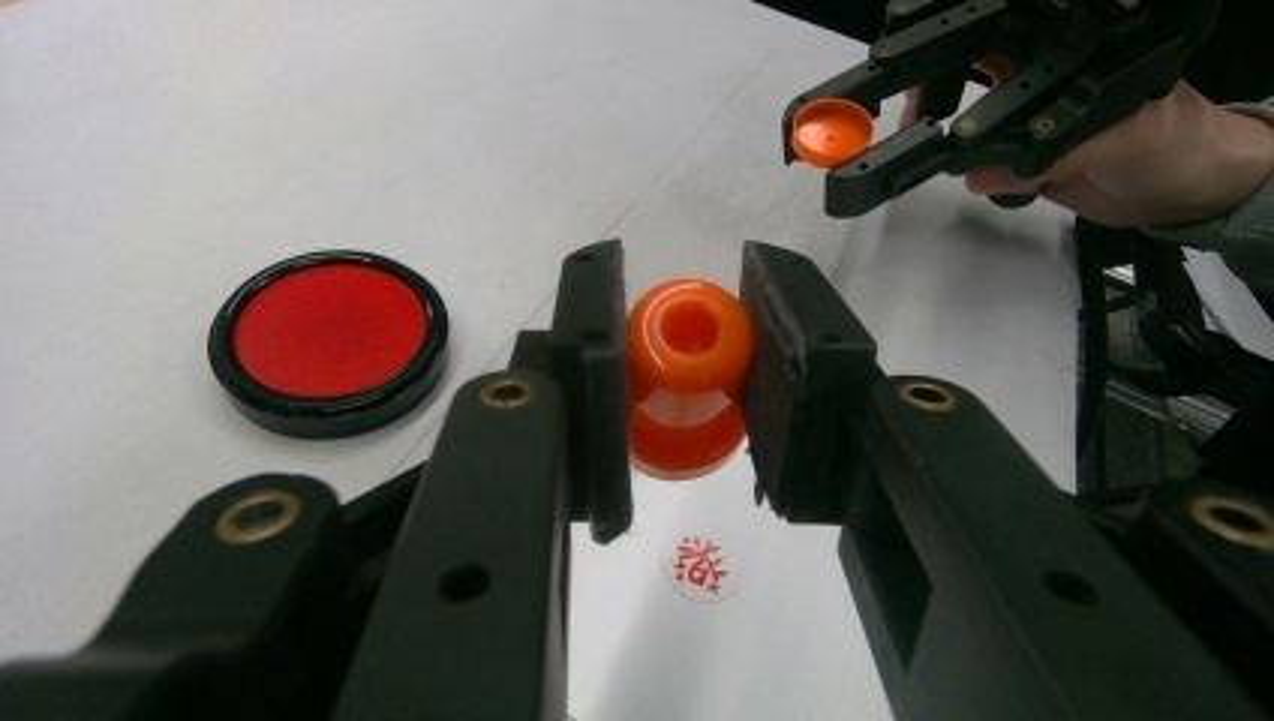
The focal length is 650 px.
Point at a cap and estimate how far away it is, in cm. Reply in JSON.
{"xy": [830, 130], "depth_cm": 22.4}
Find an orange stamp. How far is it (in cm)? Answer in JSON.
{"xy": [689, 374], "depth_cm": 9.4}
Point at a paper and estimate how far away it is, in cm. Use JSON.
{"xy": [722, 632], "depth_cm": 17.4}
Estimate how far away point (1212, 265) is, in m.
0.78
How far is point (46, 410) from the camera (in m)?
0.18
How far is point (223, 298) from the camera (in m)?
0.21
